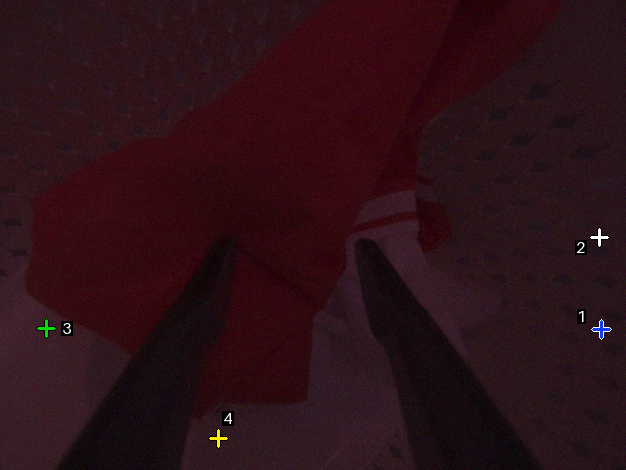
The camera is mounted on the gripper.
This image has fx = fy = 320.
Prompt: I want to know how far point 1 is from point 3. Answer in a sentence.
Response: Measured in 3D, the distance from point 1 to point 3 is 253 millimetres.

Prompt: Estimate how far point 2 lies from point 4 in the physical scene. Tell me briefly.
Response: Straight-line distance, point 4 to point 2: 190 millimetres.

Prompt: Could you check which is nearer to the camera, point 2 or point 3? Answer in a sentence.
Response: When point 2 and point 3 are compared by distance to the camera, the closer is point 2.

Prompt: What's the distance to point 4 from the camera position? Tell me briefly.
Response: The camera sees point 4 at a depth of 162 millimetres.

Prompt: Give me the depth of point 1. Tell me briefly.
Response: Point 1 sits 120 millimetres from the camera.

